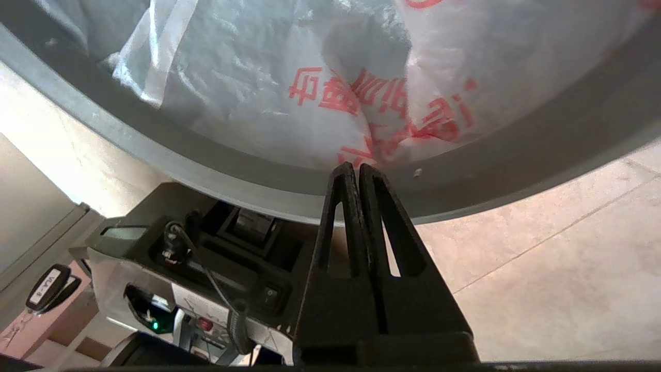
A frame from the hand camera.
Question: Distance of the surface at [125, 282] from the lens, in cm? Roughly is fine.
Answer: I'd estimate 50 cm.

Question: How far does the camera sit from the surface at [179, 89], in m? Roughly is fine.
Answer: 0.15 m or so.

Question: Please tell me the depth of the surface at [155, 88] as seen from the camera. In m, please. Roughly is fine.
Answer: 0.15 m.

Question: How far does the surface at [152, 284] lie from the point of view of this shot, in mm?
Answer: It's roughly 457 mm from the lens.

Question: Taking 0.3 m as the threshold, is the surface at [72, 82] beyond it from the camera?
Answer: No.

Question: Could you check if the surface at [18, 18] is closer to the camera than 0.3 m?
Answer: Yes.

